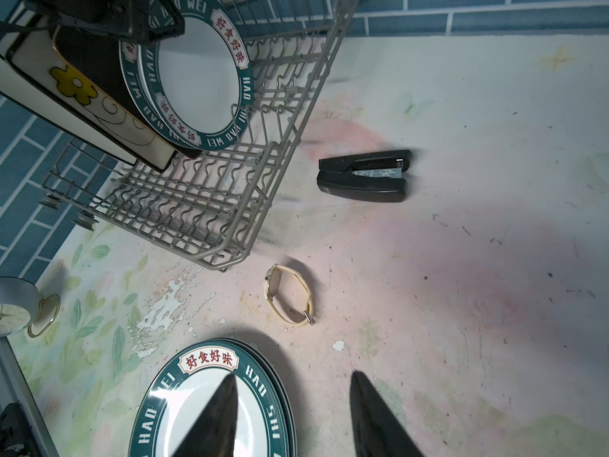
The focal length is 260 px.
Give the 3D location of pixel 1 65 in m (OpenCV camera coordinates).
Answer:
(-0.405, -0.203, 0.322)

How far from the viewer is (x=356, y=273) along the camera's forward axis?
28.1 centimetres

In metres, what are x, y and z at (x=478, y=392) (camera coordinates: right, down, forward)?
(0.141, 0.124, 0.215)

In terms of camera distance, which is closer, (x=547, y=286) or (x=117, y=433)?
(x=547, y=286)

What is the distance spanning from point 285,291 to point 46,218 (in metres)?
0.55

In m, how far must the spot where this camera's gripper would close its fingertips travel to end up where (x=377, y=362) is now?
0.18

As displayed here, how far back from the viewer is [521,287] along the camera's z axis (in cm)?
23.4

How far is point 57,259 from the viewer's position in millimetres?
471

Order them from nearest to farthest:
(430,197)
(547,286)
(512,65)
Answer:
1. (547,286)
2. (430,197)
3. (512,65)

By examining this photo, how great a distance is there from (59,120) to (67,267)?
0.803 ft

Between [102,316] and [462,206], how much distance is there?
50.7cm

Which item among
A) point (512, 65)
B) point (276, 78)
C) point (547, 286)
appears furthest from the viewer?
point (276, 78)

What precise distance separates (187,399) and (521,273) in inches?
13.77

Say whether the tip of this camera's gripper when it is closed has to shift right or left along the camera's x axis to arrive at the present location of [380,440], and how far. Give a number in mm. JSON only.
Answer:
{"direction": "right", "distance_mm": 24}

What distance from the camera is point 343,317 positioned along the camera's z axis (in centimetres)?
26.8

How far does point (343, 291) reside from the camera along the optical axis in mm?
278

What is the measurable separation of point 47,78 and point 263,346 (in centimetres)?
40.7

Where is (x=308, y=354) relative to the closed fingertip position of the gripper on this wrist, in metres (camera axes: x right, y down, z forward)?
(0.009, 0.069, 0.171)

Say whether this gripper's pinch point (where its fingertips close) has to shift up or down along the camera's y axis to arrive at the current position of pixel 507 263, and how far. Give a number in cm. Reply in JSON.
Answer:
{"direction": "up", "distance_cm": 2.4}

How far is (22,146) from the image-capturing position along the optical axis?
0.43 metres

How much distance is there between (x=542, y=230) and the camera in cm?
24.6

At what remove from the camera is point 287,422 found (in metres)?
0.22

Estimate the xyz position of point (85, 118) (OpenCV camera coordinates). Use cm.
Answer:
(-30.2, -14.1, 33.7)

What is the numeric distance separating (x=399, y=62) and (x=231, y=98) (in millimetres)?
246

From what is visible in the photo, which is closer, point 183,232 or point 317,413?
point 317,413

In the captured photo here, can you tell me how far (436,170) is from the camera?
0.976ft

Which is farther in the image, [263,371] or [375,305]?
[375,305]
